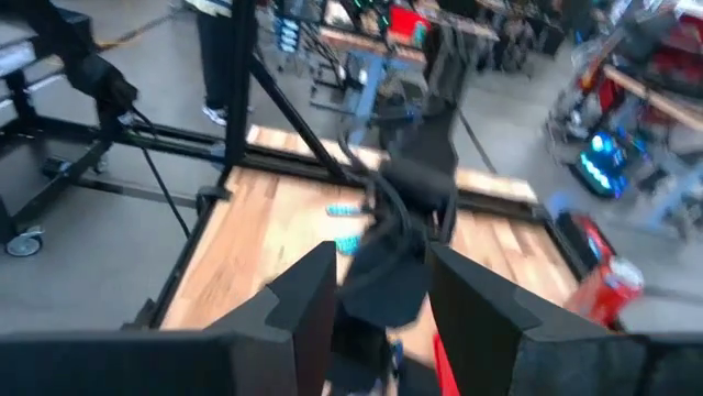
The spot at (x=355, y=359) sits 10.3 inches from the camera.
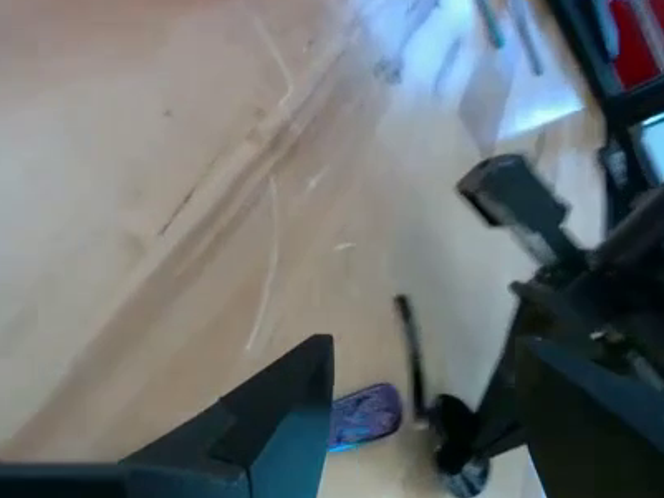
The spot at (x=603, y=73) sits 25.5 inches from the camera.
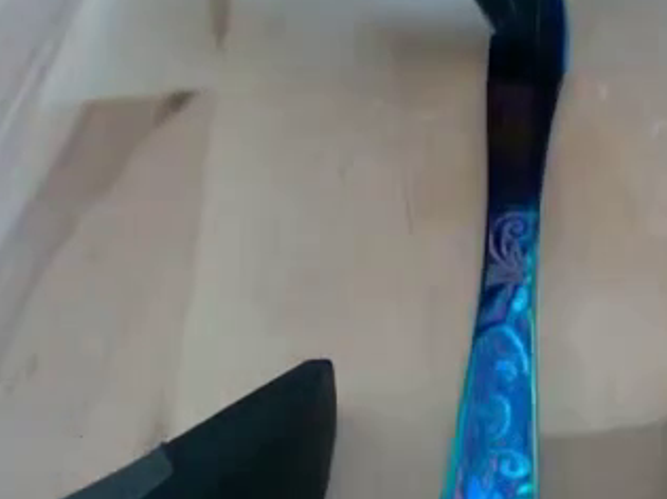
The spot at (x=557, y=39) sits 6.8 inches from the camera.
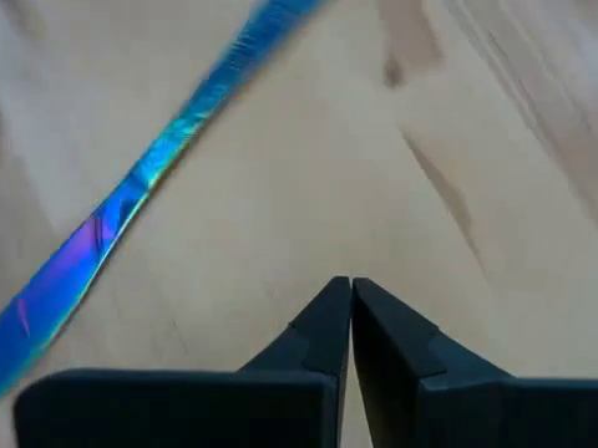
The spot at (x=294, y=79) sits 6.5 inches from the camera.
